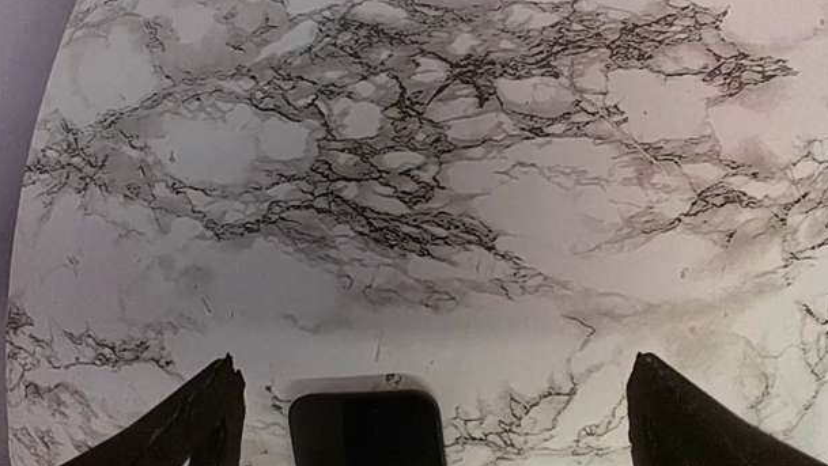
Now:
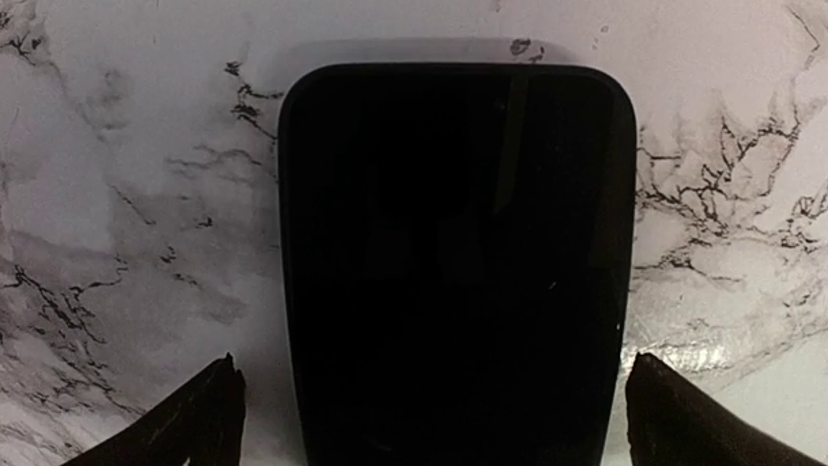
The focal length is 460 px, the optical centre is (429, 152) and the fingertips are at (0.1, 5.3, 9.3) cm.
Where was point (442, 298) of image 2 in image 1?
out of view
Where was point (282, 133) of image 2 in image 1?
[290, 421]
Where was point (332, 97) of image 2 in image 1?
[307, 408]
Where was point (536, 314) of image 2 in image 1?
out of view
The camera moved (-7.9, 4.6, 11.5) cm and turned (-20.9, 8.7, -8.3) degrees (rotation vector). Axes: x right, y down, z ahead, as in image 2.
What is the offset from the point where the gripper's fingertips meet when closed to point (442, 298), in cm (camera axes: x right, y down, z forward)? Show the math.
Same point in image 1: out of view, so can't triangulate
Depth by eye ≈ 8.9 cm
Right of the camera = (x - centre x) * depth / focal length = (442 - 429) * 8.9 / 460 = 0.3 cm
Down from the camera = (y - centre y) * depth / focal length = (298 - 152) * 8.9 / 460 = 2.8 cm
From the fingertips = (right, down, depth) - fingertips = (0.3, 2.8, 8.9) - (0.1, 5.3, 9.3) = (0.2, -2.5, -0.4) cm
Between the fingers? no
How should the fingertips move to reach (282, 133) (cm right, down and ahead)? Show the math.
Same point in image 1: (290, 421)
Lens distortion: too large to triangulate
Depth by eye ≈ 8.6 cm
Right of the camera ≈ -2.9 cm
Down from the camera ≈ -0.4 cm
From the fingertips = (right, down, depth) - fingertips = (-2.9, -0.4, 8.6) - (0.1, 5.3, 9.3) = (-3.0, -5.7, -0.7) cm
Between the fingers? no
